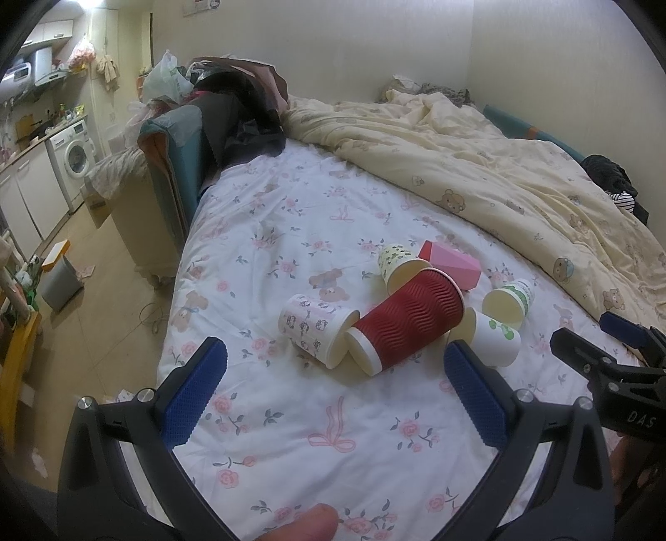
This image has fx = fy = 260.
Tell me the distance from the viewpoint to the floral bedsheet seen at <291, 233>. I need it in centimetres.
It's about 43.9 cm away.
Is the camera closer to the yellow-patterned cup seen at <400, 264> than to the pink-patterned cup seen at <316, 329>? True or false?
False
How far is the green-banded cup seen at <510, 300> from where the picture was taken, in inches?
About 11.2 in from the camera.
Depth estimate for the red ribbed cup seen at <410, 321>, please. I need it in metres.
It's about 0.252 m away.
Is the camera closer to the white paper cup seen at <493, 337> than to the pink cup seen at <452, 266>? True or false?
True
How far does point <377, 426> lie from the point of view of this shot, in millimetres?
226 mm, roughly.
